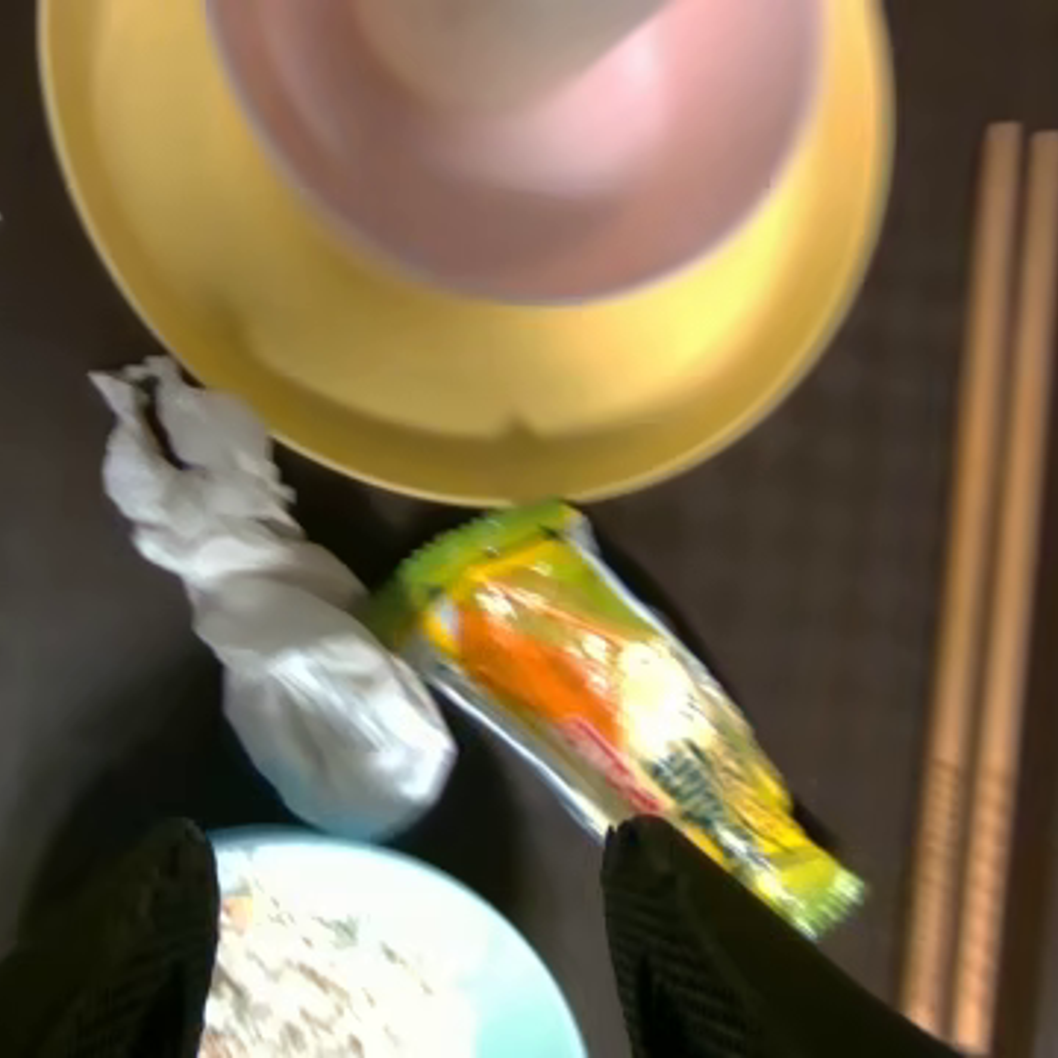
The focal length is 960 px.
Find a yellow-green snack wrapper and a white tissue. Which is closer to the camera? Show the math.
Yellow-green snack wrapper: at (506, 612), depth ≈ 19.8 cm
White tissue: at (330, 709), depth ≈ 17.7 cm
Depths: 17.7 < 19.8
Closer to the camera: white tissue
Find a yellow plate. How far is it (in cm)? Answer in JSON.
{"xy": [474, 401], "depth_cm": 21.1}
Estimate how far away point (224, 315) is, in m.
0.197
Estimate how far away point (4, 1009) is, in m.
0.062
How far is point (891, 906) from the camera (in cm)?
24.2
